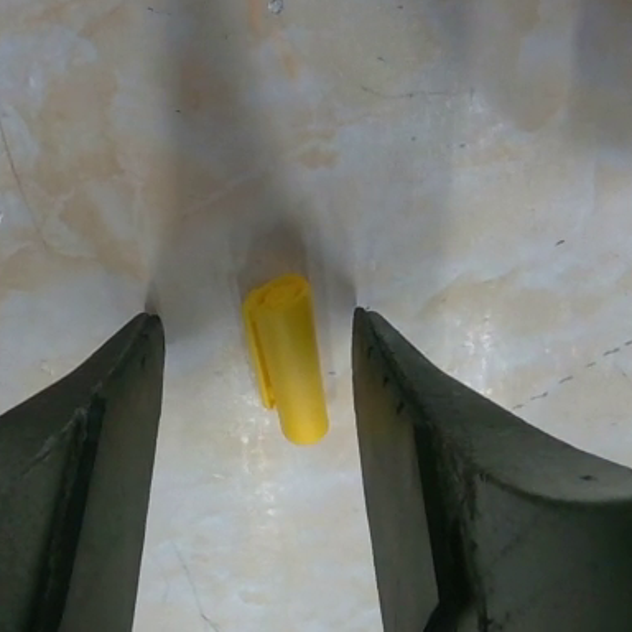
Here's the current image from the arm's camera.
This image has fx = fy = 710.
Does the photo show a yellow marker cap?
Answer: Yep
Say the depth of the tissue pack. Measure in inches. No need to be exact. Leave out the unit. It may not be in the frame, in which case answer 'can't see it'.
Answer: can't see it
